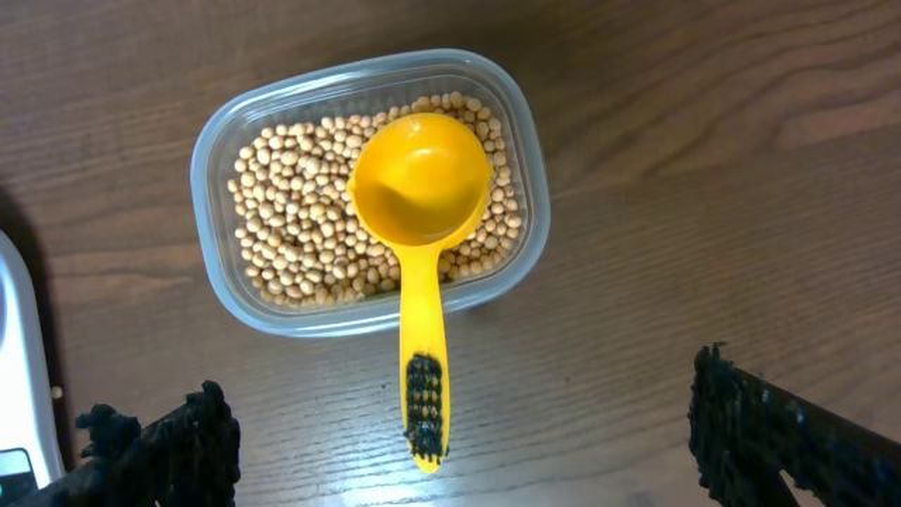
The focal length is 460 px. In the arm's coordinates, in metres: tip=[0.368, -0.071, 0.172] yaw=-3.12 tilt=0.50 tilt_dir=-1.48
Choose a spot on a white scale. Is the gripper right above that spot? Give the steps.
White scale: at (30, 448)
Going straight down, the gripper lands at: (457, 329)
Offset right in the image ~ -0.249 m
Offset up in the image ~ -0.071 m
Image right, in the arm's axes = (cos(yaw), sin(yaw)) = (cos(-3.12), sin(-3.12)) = (-1.000, -0.022)
Image up, in the arm's axes = (-sin(yaw), cos(yaw)) = (0.022, -1.000)
Move = offset right * image right + offset up * image up = -0.249 * (-1.000, -0.022) + (-0.071) * (0.022, -1.000) = (0.247, 0.076) m
New position = tip + move = (0.368, -0.071) + (0.247, 0.076) = (0.615, 0.005) m
Length of the move = sqrt(0.247**2 + 0.076**2) = 0.258 m
Lined up (within 0.02 m)? 0.258 >= 0.02, so no
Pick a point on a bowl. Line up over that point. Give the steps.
Bowl: at (370, 85)
Going straight down, the gripper lands at: (457, 329)
Offset right in the image ~ -0.040 m
Offset up in the image ~ 0.121 m
Image right, in the arm's axes = (cos(yaw), sin(yaw)) = (cos(-3.12), sin(-3.12)) = (-1.000, -0.022)
Image up, in the arm's axes = (-sin(yaw), cos(yaw)) = (0.022, -1.000)
Move = offset right * image right + offset up * image up = -0.040 * (-1.000, -0.022) + 0.121 * (0.022, -1.000) = (0.043, -0.120) m
New position = tip + move = (0.368, -0.071) + (0.043, -0.120) = (0.411, -0.191) m
Length of the move = sqrt(0.043**2 + (-0.120)**2) = 0.127 m
Lined up already (within 0.02 m)? 0.127 >= 0.02, so no
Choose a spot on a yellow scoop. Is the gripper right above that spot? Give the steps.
Yellow scoop: at (420, 178)
Going straight down, the gripper lands at: (457, 329)
Offset right in the image ~ -0.017 m
Offset up in the image ~ 0.079 m
Image right, in the arm's axes = (cos(yaw), sin(yaw)) = (cos(-3.12), sin(-3.12)) = (-1.000, -0.022)
Image up, in the arm's axes = (-sin(yaw), cos(yaw)) = (0.022, -1.000)
Move = offset right * image right + offset up * image up = -0.017 * (-1.000, -0.022) + 0.079 * (0.022, -1.000) = (0.019, -0.079) m
New position = tip + move = (0.368, -0.071) + (0.019, -0.079) = (0.387, -0.150) m
Length of the move = sqrt(0.019**2 + (-0.079)**2) = 0.081 m
Lined up (within 0.02 m)? 0.081 >= 0.02, so no
